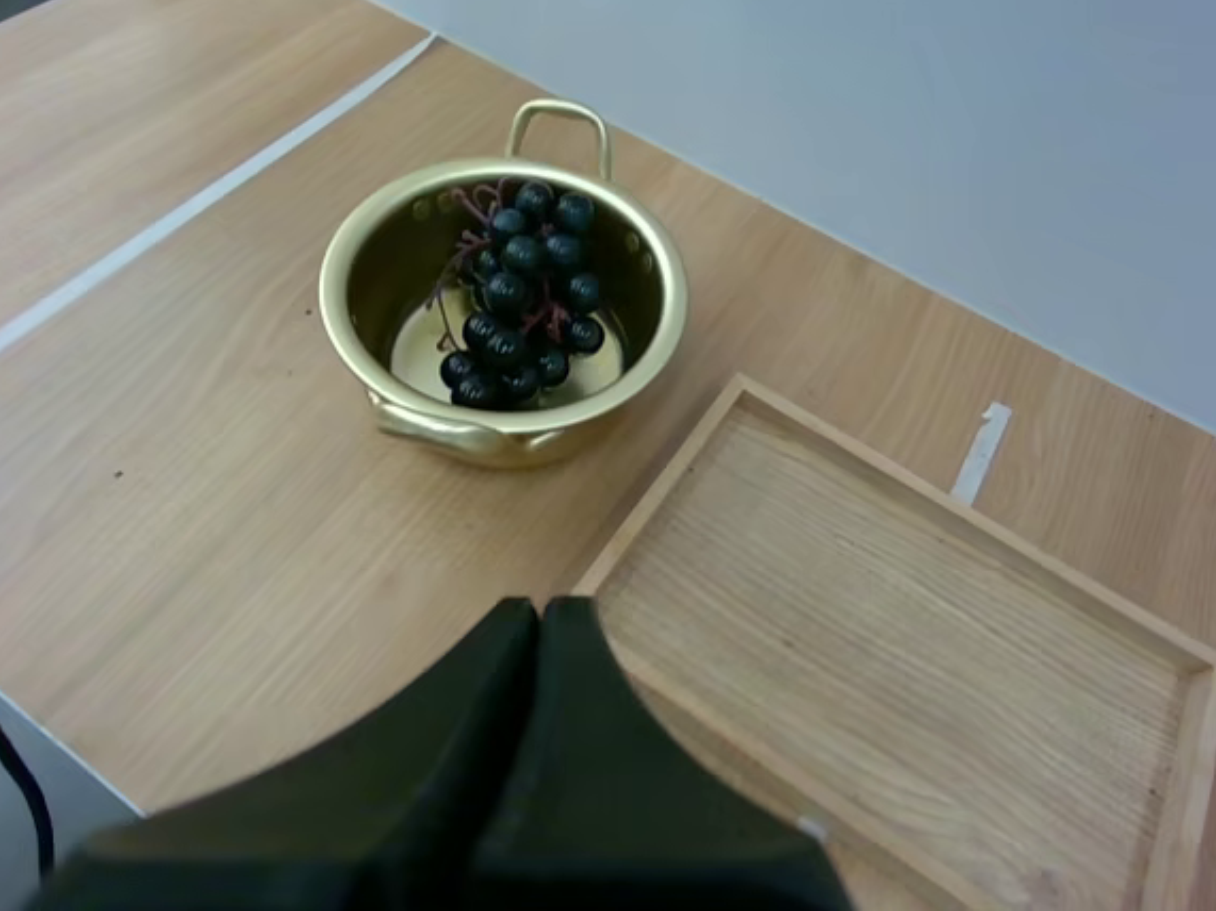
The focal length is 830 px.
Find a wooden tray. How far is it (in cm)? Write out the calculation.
Location: (995, 735)
Edge pixels: (617, 532), (1194, 870)
Size in pixels = √((1194 − 617)² + (870 − 532)²) = 669 px
True size ≈ 26.1 cm
Depth = focal length × true size ÷ size in pixels = 830 × 26.1 ÷ 669 = 32.4 cm
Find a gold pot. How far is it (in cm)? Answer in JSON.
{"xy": [388, 252], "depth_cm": 41.0}
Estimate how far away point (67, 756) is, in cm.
31.5
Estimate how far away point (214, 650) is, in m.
0.34
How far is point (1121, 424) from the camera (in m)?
0.46
